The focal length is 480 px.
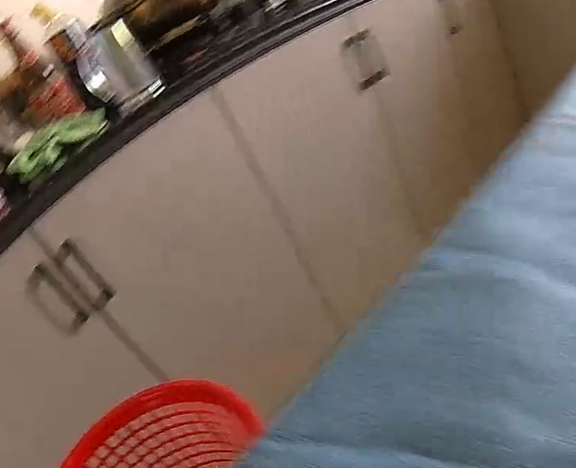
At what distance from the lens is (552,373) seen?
0.526ft

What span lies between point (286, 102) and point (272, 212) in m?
0.23

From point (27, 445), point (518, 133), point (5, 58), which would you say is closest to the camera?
point (27, 445)

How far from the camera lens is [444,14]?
1.23 metres

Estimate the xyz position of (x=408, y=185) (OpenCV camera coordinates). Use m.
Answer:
(0.313, -0.137, 1.237)

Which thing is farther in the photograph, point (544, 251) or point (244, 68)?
point (244, 68)

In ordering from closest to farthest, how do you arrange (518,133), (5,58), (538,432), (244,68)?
1. (538,432)
2. (244,68)
3. (5,58)
4. (518,133)

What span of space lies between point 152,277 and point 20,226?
25.4 cm

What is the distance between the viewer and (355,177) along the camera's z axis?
1.10 meters

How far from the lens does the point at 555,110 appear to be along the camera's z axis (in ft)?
1.10

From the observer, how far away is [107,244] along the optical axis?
0.75 meters

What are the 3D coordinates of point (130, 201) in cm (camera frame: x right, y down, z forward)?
(-25.8, -6.4, 76.4)

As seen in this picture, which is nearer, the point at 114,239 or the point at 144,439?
the point at 144,439

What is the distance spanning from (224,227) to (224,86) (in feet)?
0.88

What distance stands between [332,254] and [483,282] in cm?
87.7

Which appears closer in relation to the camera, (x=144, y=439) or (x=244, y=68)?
(x=144, y=439)

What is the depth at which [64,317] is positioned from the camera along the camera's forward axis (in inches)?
27.98

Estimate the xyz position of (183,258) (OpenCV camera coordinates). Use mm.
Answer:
(-187, 41, 845)

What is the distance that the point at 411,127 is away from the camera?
3.960 ft

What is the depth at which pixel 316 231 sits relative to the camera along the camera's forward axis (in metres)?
1.05

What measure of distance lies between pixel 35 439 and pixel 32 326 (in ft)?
0.68

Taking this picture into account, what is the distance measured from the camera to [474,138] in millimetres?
1420

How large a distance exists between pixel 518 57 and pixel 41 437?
1.77 m
